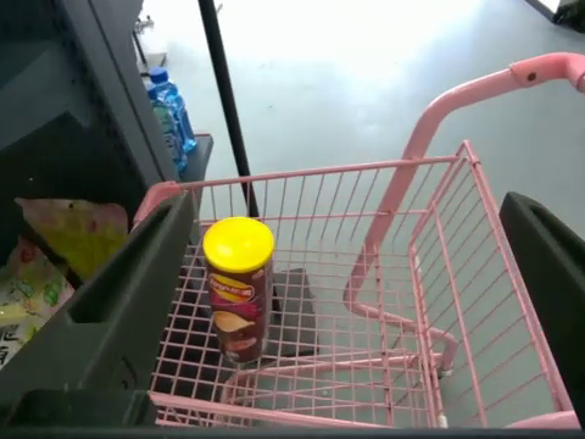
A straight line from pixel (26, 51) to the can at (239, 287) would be 30.4cm long.
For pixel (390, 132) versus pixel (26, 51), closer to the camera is pixel (26, 51).
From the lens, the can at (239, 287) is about 35.5cm away.
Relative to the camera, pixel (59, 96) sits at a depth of 40.9cm.
